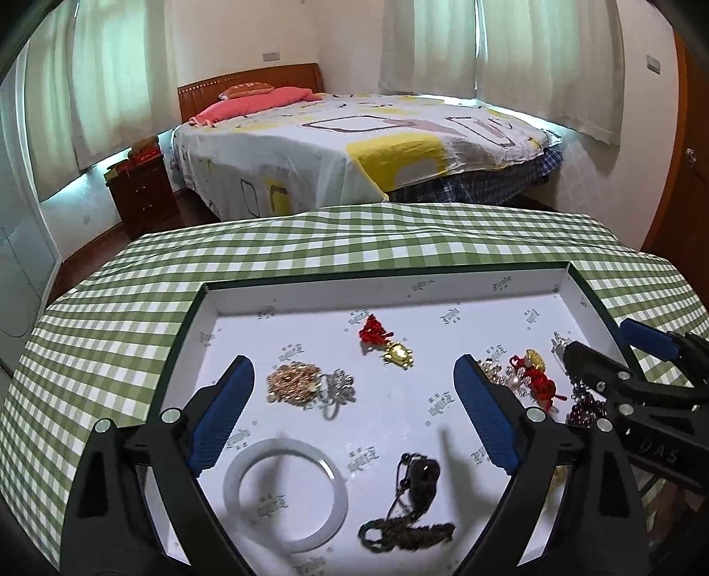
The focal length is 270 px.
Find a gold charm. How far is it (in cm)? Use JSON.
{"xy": [397, 355], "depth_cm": 17.9}
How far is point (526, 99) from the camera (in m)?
0.992
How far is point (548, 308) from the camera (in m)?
0.204
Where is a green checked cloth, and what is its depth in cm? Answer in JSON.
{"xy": [141, 310], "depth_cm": 22.8}
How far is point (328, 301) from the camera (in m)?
0.214
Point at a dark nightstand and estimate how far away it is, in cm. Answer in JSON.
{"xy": [141, 192], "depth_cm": 136.0}
